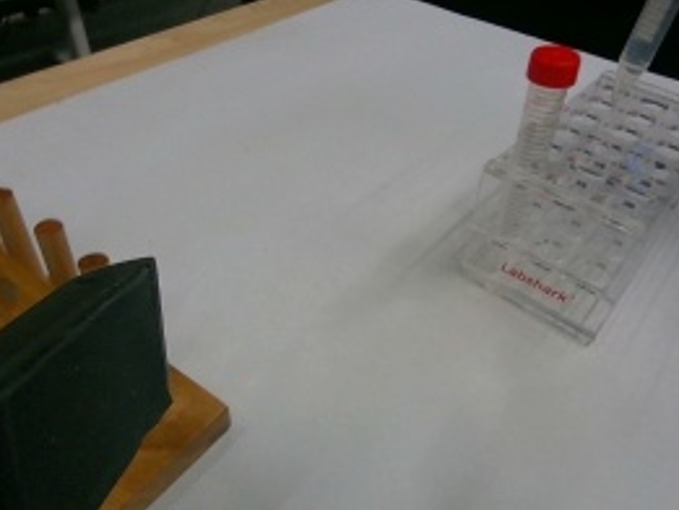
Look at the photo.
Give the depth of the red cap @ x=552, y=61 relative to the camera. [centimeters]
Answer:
23.0cm
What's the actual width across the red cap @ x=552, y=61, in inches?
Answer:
0.8in
